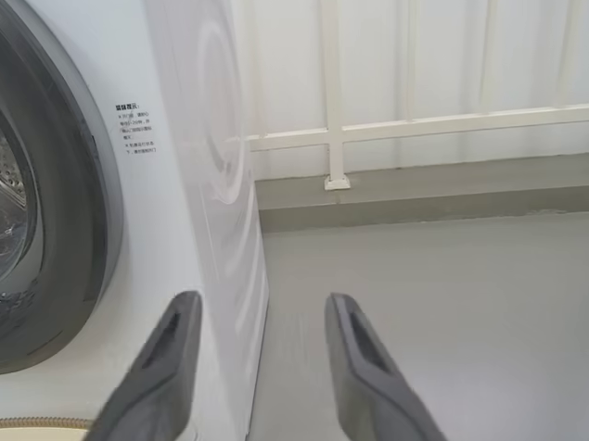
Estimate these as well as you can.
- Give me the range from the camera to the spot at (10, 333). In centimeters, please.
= 44.8
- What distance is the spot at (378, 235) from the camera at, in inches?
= 46.6
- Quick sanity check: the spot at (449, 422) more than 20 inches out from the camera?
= Yes
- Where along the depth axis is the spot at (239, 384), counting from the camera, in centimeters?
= 58.8
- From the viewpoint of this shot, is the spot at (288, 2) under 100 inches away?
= Yes
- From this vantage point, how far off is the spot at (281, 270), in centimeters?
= 104.9
